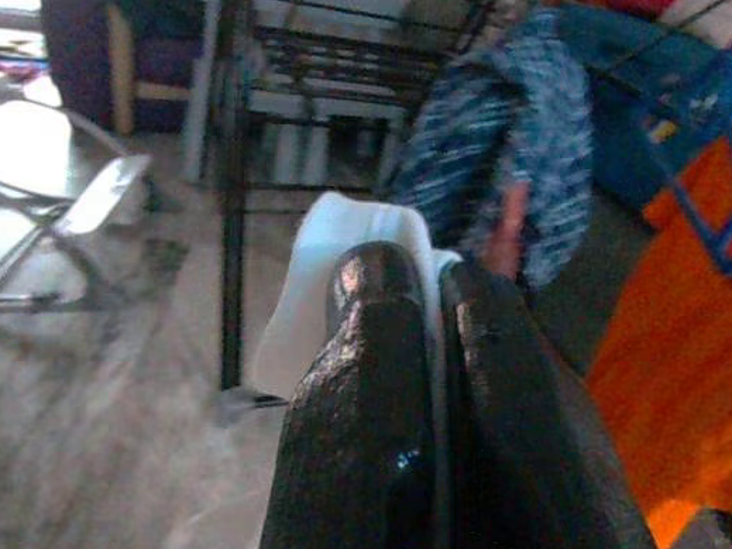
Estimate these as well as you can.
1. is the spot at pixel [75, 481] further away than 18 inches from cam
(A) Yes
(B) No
A
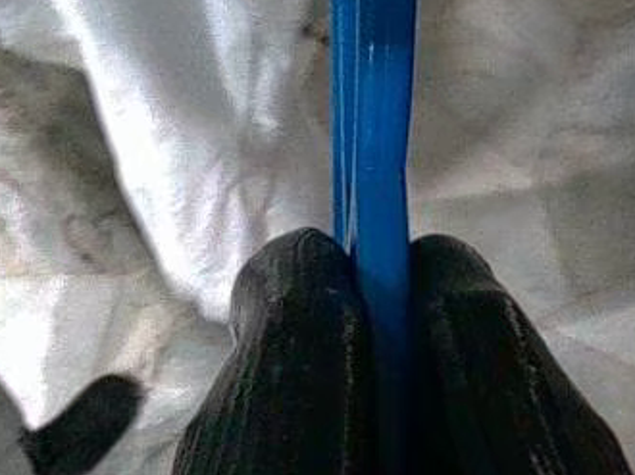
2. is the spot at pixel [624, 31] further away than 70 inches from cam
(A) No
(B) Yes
A
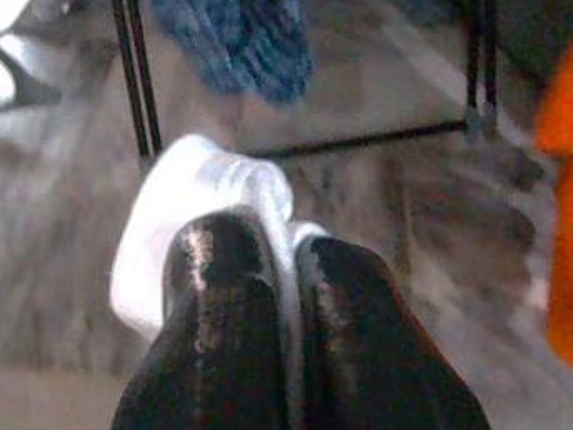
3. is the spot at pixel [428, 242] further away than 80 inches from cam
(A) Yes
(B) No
B
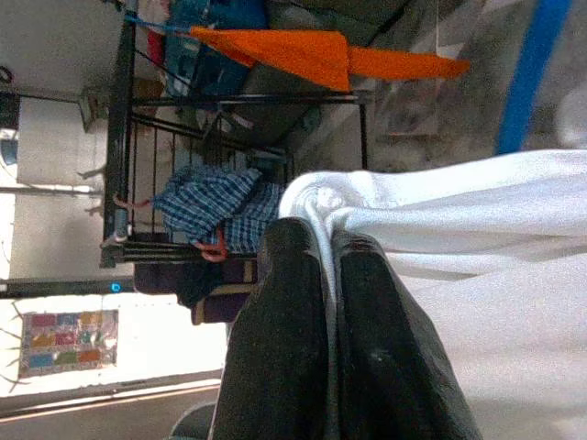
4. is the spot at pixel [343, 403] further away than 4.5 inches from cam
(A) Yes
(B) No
B
